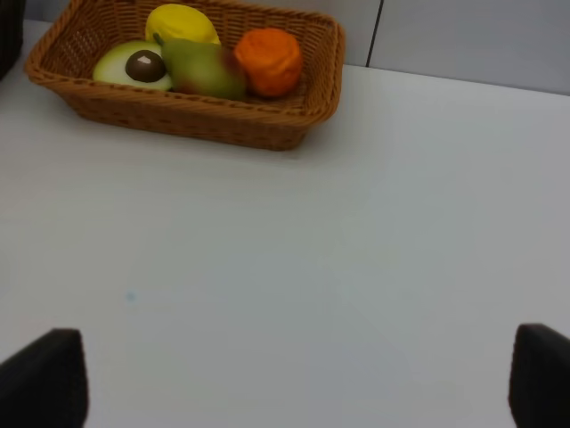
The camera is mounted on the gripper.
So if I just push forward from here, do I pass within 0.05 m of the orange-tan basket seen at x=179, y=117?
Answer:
nope
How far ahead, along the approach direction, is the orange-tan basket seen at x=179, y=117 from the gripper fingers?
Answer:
16 in
